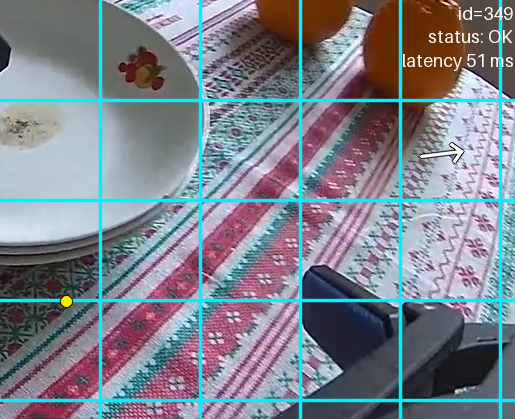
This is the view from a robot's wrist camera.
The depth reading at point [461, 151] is 43.0 cm.
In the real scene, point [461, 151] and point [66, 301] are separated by 31.7 cm, point to point.
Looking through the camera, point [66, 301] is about 23.3 cm away.
